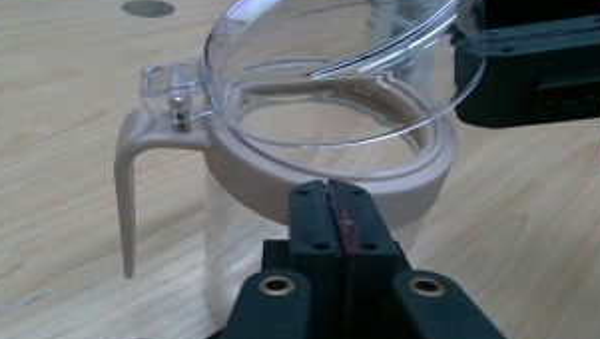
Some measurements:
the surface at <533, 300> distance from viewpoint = 8 in
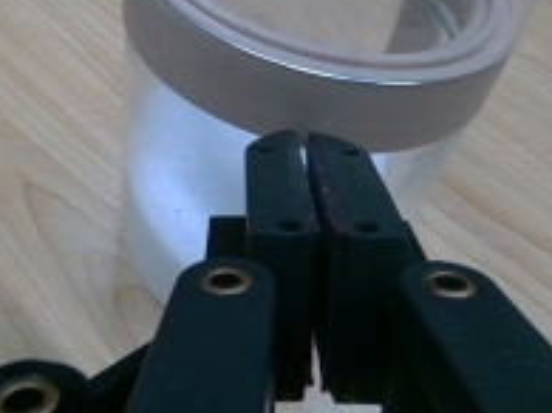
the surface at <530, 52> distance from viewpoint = 11 in
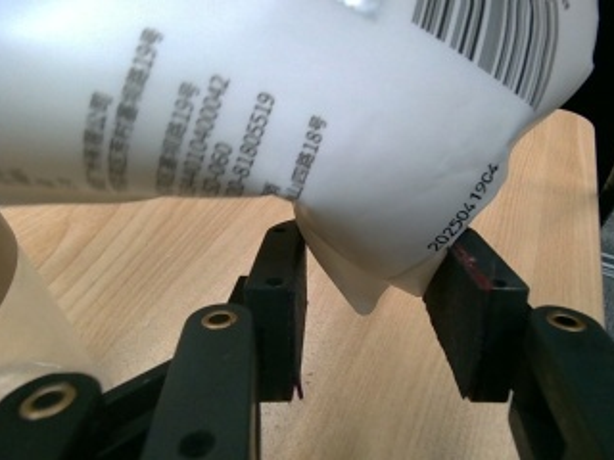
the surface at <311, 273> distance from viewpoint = 8 in
